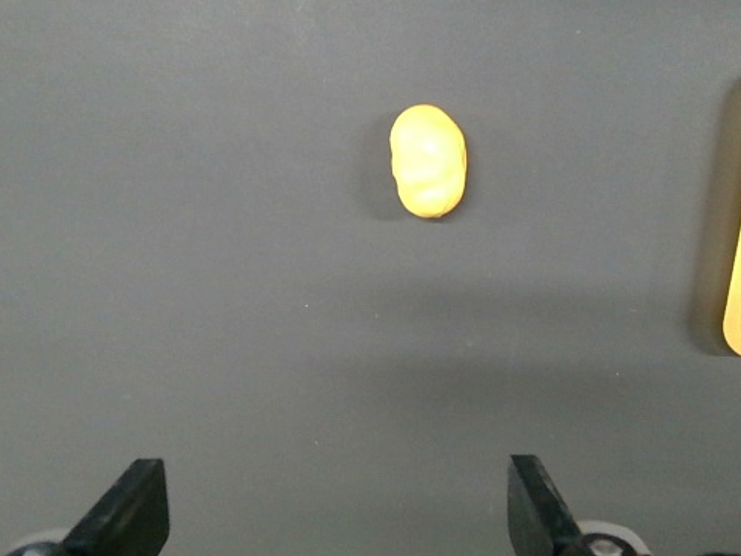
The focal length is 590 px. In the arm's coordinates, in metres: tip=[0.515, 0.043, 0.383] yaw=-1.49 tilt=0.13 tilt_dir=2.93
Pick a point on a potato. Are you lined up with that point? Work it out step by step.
Potato: at (429, 160)
Where the gripper would land: (380, 252)
Error right in the image: about 0.043 m
Error up in the image: about 0.085 m
Image right, in the arm's axes = (cos(yaw), sin(yaw)) = (cos(-1.49), sin(-1.49)) = (0.081, -0.997)
Image up, in the arm's axes = (-sin(yaw), cos(yaw)) = (0.997, 0.081)
Move = error right * image right + error up * image up = 0.043 * (0.081, -0.997) + 0.085 * (0.997, 0.081) = (0.088, -0.036) m
Target = tip + move = (0.515, 0.043) + (0.088, -0.036) = (0.603, 0.007) m
Length of the move = sqrt(0.088^2 + (-0.036)^2) = 0.095 m
Lined up (within 0.02 m)? 0.095 >= 0.02, so no
